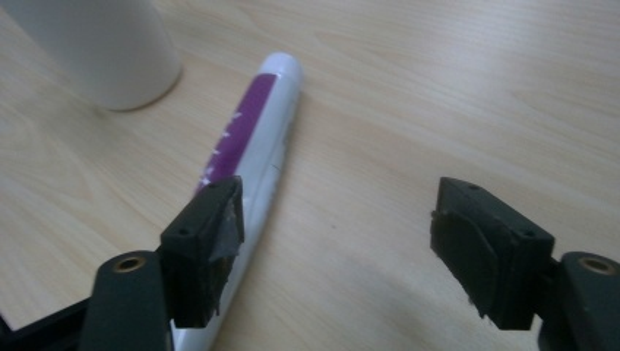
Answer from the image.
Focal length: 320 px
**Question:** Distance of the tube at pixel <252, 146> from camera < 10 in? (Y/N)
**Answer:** Y.

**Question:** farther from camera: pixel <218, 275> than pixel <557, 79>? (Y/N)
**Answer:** N.

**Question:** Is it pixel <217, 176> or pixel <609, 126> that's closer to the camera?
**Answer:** pixel <217, 176>

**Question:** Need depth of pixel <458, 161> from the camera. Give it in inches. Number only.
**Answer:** 6.7

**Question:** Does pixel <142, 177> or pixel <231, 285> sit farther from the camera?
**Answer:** pixel <142, 177>

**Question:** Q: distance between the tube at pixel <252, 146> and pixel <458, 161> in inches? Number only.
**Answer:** 4.3

